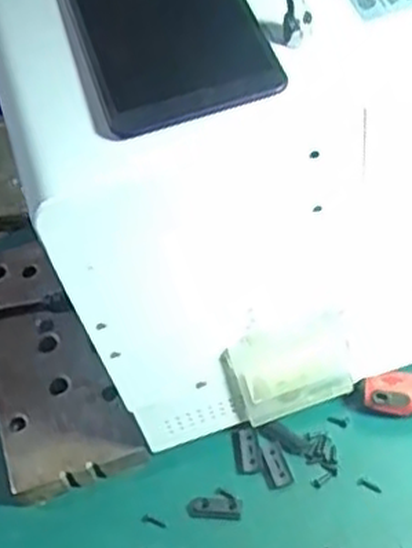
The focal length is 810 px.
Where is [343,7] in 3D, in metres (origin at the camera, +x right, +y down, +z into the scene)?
(0.071, -0.133, 0.427)

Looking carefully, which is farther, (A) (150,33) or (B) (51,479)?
(B) (51,479)

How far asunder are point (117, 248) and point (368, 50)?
0.525 ft

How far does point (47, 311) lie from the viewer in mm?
686

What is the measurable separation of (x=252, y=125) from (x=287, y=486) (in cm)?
29.4

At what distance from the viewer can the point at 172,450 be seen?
61.0 centimetres

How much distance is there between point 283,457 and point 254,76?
0.30m

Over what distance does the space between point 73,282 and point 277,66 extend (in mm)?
151

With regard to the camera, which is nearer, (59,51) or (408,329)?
(59,51)

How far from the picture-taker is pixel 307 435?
0.60 meters

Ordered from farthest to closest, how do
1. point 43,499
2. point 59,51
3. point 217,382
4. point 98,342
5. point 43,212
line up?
point 43,499 > point 217,382 > point 98,342 > point 59,51 > point 43,212

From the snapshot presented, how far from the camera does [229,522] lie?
57.7cm

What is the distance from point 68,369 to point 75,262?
0.816 ft

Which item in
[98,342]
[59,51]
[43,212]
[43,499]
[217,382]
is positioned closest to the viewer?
[43,212]

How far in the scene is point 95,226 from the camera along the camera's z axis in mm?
410

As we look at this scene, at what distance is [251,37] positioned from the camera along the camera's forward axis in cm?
42.4

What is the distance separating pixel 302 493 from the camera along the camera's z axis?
581mm

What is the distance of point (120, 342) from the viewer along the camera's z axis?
488mm

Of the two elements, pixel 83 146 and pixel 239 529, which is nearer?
pixel 83 146

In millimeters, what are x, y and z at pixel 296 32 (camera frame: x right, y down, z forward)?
(46, -119, 424)

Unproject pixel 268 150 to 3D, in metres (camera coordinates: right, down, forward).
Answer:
(0.031, -0.059, 0.404)

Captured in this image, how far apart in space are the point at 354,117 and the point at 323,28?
0.06 meters

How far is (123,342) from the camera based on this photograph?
0.49m
